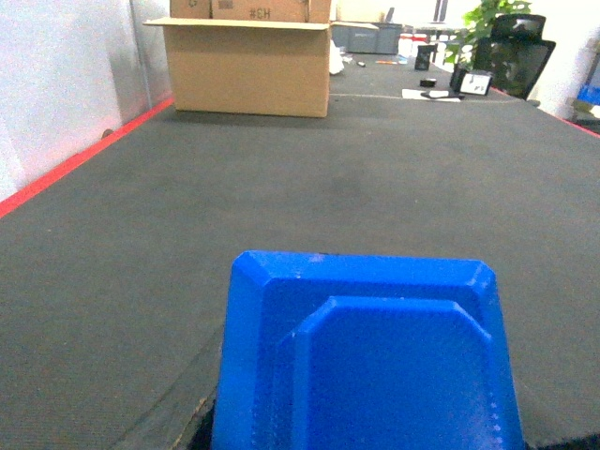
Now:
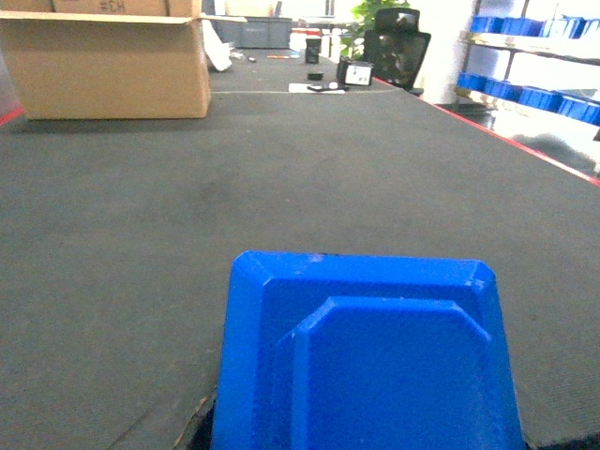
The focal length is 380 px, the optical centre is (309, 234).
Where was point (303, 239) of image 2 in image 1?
[436, 239]
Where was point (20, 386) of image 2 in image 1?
[210, 327]
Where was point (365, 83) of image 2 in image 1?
[481, 93]
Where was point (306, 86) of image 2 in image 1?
[419, 93]
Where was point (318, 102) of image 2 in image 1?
[434, 109]
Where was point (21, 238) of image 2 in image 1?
[188, 209]
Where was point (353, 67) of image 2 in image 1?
[471, 76]
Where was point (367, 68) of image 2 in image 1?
[486, 77]
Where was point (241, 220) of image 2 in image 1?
[374, 215]
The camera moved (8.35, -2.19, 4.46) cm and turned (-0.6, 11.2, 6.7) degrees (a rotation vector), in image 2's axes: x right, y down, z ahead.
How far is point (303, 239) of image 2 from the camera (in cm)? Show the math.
Match in image 1: (436, 239)
Lens distortion: small
With the camera's turn undone = (436, 239) rotated by (0.6, -11.2, -6.7) degrees = (357, 225)
Shift in x = 357 - 303 = 54 px
Pixels from centre = 357 - 309 = 48 px
Depth = (focal length * move right - pixels from centre * move ahead) / shift = (380 * 8.35 - 48 * 4.46) / 54 = (3173 - 214.08) / 54 = 2958.92 / 54 = 54.8 cm
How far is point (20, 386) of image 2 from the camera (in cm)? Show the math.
Match in image 1: (210, 327)
Lens distortion: small
With the camera's turn undone = (210, 327) rotated by (0.6, -11.2, -6.7) degrees = (138, 345)
Shift in x = 138 - 20 = 118 px
Pixels from centre = 138 - 309 = -171 px
Depth = (focal length * move right - pixels from centre * move ahead) / shift = (380 * 8.35 - (-171) * 4.46) / 118 = (3173 - (-762.66)) / 118 = 3935.66 / 118 = 33.4 cm
